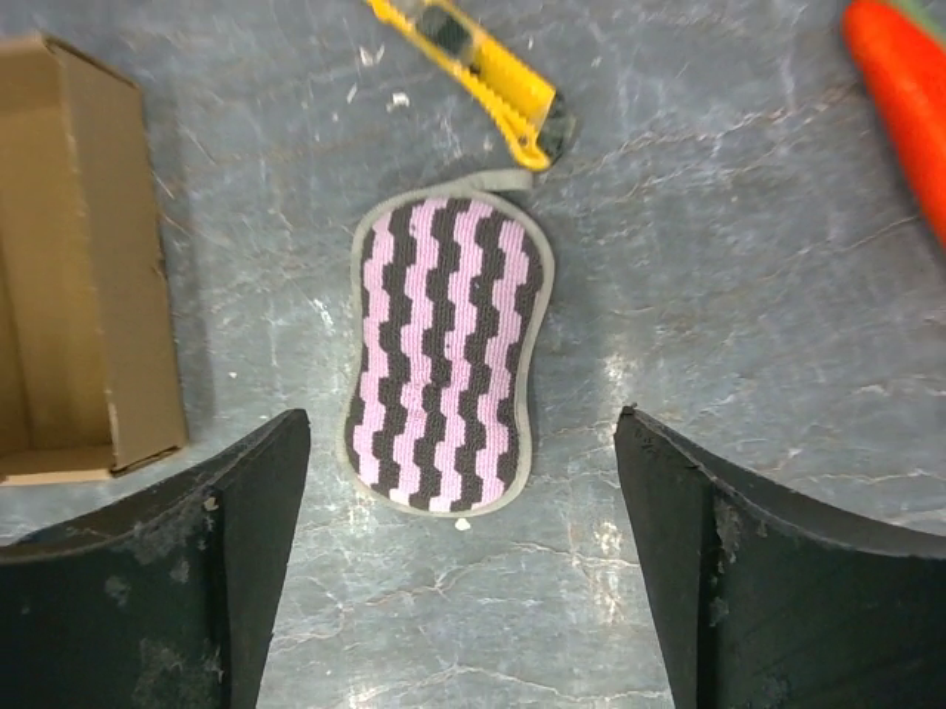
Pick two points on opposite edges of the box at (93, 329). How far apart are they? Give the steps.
Actual size ≈ 18.0 cm
Endpoints: (93, 61), (93, 479)
Apparent size = 479 - 61 = 418 px
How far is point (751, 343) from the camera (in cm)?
25.8
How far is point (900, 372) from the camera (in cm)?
25.1
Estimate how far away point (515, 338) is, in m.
0.255
